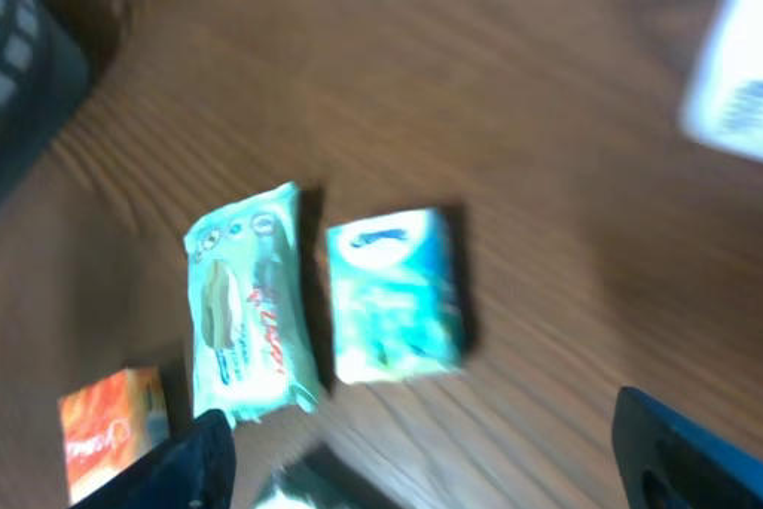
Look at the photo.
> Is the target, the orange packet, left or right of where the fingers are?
With respect to the fingers, the orange packet is located on the left.
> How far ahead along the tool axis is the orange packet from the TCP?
Along where the gripper points, the separation between its tips and the orange packet is 12.3 cm.
